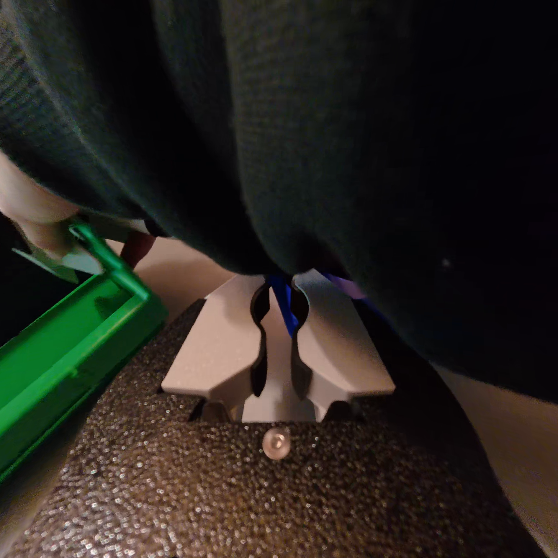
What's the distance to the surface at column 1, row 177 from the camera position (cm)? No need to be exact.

10 cm.

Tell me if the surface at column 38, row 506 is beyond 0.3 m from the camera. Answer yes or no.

No.

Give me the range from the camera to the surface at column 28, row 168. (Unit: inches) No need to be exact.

3 in.

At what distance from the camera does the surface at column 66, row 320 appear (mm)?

237 mm.

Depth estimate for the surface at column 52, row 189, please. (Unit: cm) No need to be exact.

8 cm.

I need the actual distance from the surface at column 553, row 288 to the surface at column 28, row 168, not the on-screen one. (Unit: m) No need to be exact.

0.13 m.

